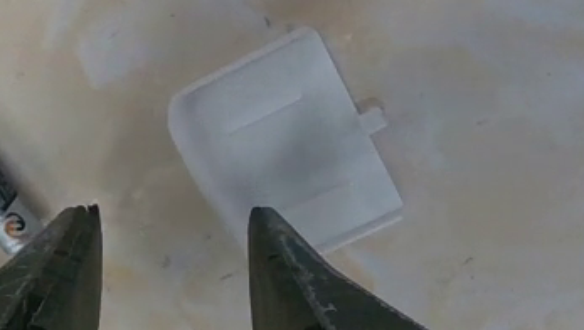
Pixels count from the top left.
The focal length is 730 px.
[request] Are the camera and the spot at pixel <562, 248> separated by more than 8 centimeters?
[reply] Yes
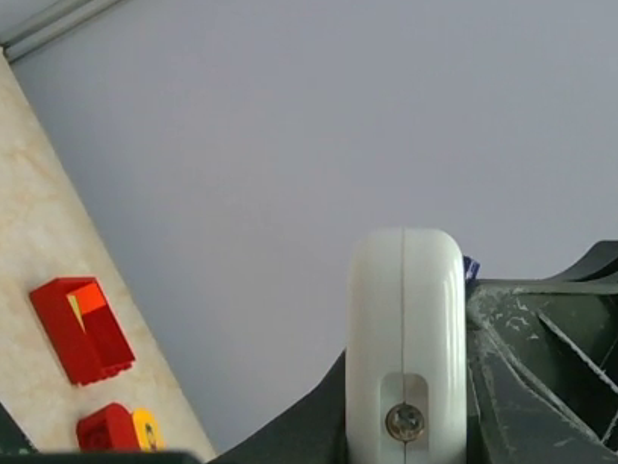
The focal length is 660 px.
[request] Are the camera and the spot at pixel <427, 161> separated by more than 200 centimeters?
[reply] No
